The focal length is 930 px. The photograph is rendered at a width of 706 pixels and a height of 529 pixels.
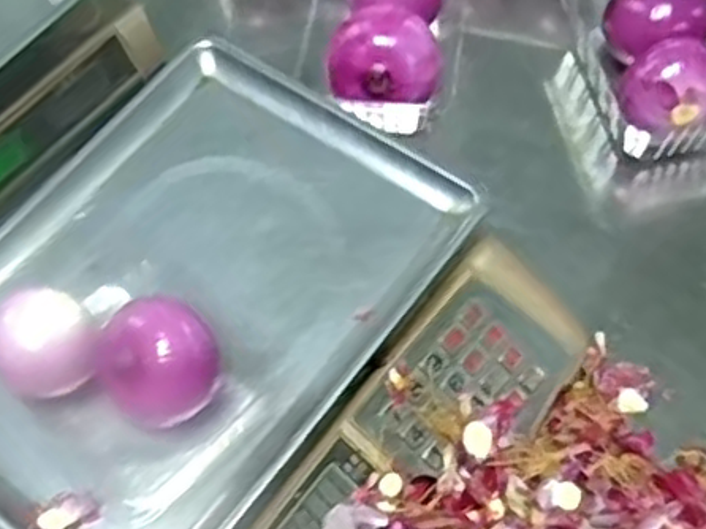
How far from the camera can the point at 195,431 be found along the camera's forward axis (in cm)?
52.2

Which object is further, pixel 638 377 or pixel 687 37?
pixel 687 37

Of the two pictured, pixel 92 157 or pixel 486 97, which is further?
pixel 486 97

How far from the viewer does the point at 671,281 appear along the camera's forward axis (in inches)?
26.77

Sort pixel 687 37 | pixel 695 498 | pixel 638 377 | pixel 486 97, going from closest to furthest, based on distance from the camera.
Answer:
pixel 695 498, pixel 638 377, pixel 687 37, pixel 486 97

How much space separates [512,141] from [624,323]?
0.179m

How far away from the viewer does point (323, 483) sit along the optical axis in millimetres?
549

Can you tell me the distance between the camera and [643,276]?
68.2 cm

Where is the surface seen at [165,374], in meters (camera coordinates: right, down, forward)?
(-0.100, 0.059, 0.491)

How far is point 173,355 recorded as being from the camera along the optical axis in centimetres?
49.6

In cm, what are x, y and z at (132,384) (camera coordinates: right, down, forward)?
(-11.6, 6.3, 48.4)

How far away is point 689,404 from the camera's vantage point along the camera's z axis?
63.5 cm

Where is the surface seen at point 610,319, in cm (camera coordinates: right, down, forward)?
(18.4, 4.1, 66.9)

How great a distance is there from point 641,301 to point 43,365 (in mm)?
412

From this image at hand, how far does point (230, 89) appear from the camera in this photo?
648 mm

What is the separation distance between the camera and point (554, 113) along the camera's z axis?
791mm

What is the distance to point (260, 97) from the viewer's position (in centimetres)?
64.2

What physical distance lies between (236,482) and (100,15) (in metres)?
0.384

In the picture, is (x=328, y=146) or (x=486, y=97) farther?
(x=486, y=97)

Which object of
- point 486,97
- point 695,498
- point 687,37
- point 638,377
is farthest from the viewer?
point 486,97

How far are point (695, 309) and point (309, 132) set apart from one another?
30.1 cm

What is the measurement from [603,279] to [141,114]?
1.135ft

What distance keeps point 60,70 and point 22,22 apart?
41 mm
